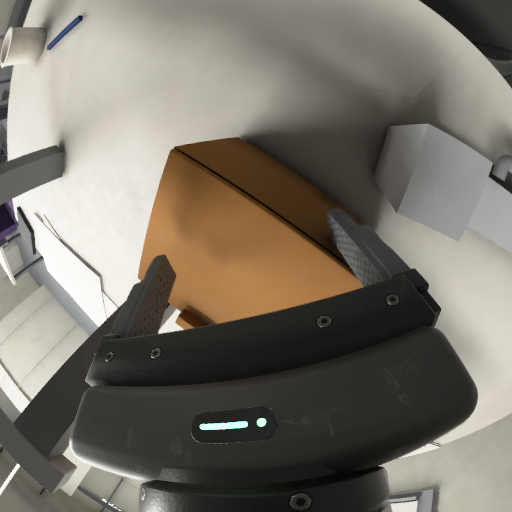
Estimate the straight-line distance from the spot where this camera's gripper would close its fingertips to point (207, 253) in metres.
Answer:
0.032

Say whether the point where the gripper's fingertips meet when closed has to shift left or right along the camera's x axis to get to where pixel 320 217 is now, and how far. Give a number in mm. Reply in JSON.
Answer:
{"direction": "right", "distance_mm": 55}

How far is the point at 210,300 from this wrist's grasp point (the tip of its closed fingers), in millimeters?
67

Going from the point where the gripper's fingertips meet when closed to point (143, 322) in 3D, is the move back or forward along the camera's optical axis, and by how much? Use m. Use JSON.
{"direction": "back", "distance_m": 0.048}

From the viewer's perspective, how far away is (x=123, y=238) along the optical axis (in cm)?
37.2

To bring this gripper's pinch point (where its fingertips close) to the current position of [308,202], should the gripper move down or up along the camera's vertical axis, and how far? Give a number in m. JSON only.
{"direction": "up", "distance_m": 0.036}

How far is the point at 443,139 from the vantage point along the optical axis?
0.086 metres

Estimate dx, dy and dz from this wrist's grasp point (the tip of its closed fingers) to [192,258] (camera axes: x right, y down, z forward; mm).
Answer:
(-42, 9, 20)

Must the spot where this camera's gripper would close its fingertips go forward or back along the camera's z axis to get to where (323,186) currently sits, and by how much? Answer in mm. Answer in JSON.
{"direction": "forward", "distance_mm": 72}

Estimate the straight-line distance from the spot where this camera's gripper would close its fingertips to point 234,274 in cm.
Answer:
2.7

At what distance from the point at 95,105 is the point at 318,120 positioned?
1.111 feet

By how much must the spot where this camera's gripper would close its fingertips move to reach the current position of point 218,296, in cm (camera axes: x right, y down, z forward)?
(-2.4, 4.0, 3.2)

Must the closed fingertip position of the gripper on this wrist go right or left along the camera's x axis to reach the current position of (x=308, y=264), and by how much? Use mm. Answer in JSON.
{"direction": "right", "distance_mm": 39}

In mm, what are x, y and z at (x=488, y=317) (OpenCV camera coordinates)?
(346, 92, 213)

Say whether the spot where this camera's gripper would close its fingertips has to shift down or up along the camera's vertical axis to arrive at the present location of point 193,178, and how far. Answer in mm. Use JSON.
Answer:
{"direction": "up", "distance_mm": 42}

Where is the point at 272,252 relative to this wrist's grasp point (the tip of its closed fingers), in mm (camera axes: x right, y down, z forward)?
(17, 5, -6)

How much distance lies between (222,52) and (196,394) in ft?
0.926

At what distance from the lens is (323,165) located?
0.701 feet

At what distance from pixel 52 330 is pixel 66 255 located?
13.580ft

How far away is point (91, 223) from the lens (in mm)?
390
